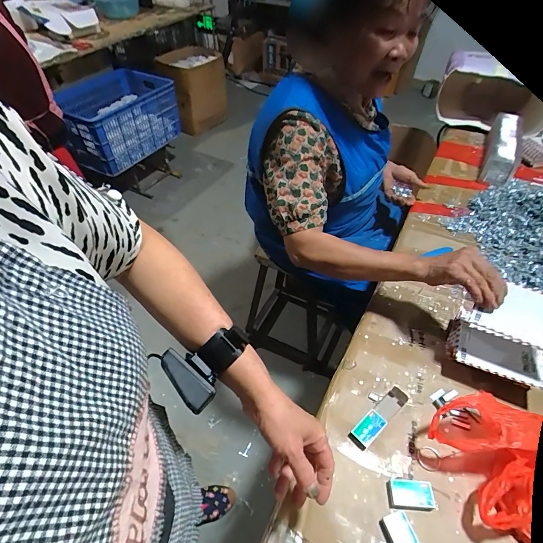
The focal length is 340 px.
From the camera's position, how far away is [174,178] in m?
2.277

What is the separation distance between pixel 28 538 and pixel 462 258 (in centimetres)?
55.4

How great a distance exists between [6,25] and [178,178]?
113.8cm

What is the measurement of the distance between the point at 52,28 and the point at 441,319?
8.102 ft

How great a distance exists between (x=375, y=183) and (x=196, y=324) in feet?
2.204

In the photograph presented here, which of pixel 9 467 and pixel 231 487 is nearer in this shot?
pixel 9 467

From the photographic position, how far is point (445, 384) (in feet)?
1.797

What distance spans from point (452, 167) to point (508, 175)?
0.144 metres

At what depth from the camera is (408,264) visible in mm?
564

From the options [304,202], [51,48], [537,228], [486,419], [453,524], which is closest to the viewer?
[453,524]

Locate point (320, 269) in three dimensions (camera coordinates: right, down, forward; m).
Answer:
(0.093, -0.004, 0.648)

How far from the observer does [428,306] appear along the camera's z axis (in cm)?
65.7

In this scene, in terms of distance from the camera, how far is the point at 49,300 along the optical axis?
0.591 feet

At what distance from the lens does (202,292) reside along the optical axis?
37.0 centimetres

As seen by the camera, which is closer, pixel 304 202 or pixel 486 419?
pixel 486 419

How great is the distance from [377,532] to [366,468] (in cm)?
6.9

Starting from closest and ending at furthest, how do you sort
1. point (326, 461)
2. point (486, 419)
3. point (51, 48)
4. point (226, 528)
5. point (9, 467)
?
point (9, 467) → point (326, 461) → point (486, 419) → point (226, 528) → point (51, 48)

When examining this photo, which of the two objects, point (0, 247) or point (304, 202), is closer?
point (0, 247)

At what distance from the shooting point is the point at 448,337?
1.896ft

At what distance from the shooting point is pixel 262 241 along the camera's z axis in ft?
3.178

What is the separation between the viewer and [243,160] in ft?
7.792

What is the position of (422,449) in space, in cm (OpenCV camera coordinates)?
(21.5, 25.3, 48.5)

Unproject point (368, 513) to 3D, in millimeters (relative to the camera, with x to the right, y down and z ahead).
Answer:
(122, 306, 431)
